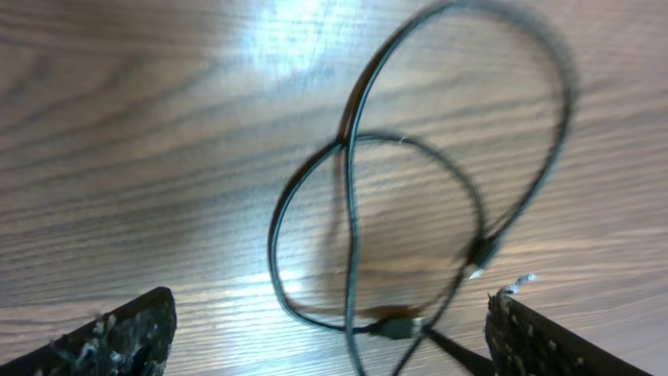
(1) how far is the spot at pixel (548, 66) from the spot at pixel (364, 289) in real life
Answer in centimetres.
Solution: about 17.8 cm
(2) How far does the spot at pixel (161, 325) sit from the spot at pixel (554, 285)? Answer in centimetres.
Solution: about 31.4 cm
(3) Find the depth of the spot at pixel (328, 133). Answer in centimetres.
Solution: about 17.7 cm
